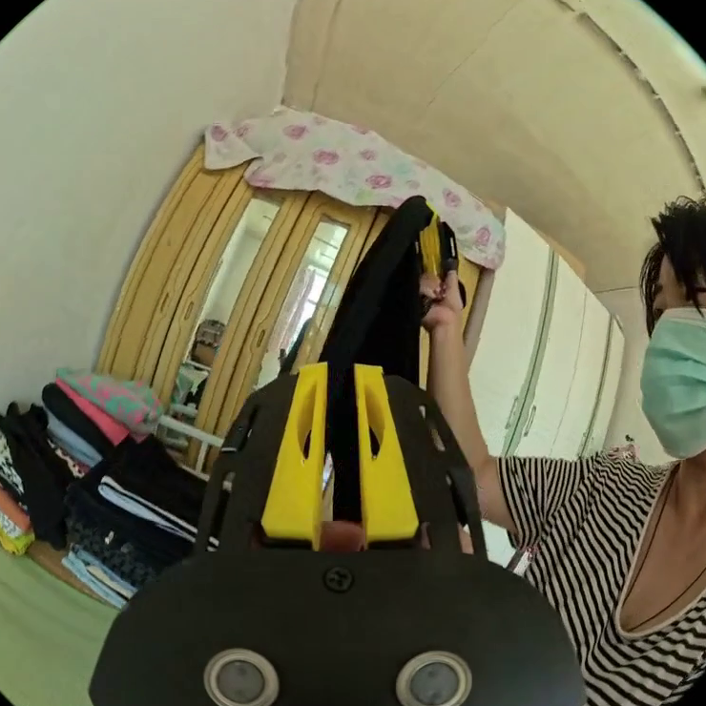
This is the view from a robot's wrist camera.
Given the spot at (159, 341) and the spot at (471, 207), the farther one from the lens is the spot at (471, 207).
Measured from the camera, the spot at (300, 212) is 1.69m away.
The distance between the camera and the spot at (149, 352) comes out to 1.35m.
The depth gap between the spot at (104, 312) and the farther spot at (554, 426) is 0.55m.
